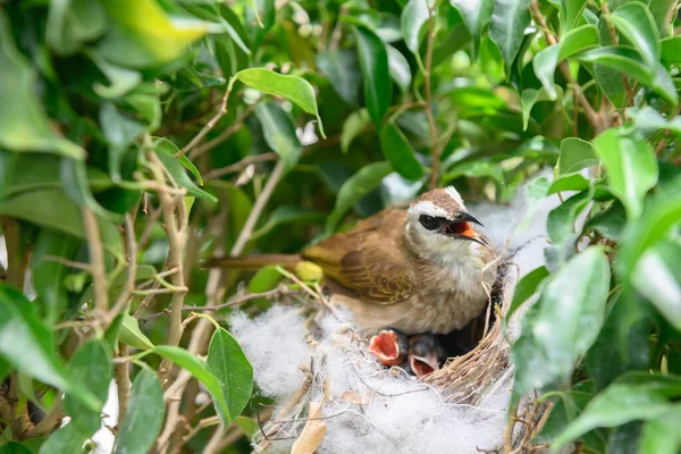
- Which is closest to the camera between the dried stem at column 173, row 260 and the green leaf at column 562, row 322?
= green leaf
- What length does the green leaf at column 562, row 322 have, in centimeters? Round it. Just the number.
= 7
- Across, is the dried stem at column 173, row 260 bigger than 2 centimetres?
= nope
